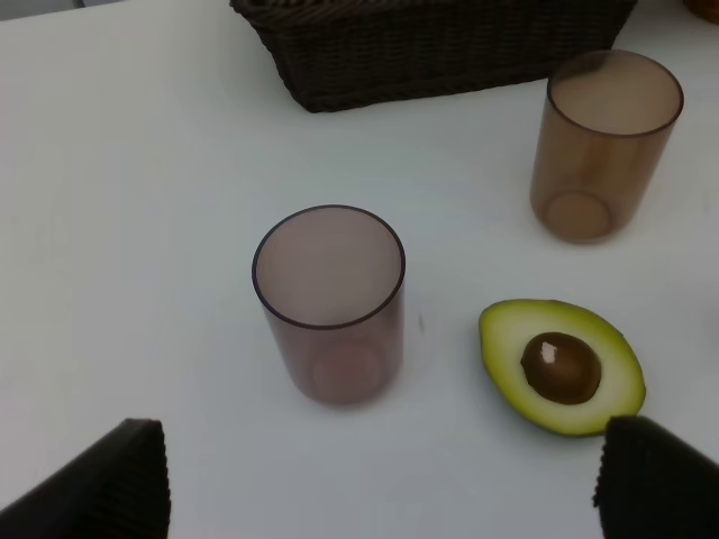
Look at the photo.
Is the width of the halved green avocado at x=563, y=365 smaller than 3.9cm? (Y/N)
N
relative to the halved green avocado at x=563, y=365, is the translucent brownish-pink cup at x=328, y=266 left or right in the picture?
Left
In this photo, which way must the translucent brownish-pink cup at x=328, y=266 travel vertically to reach the halved green avocado at x=563, y=365: up or down?
Down
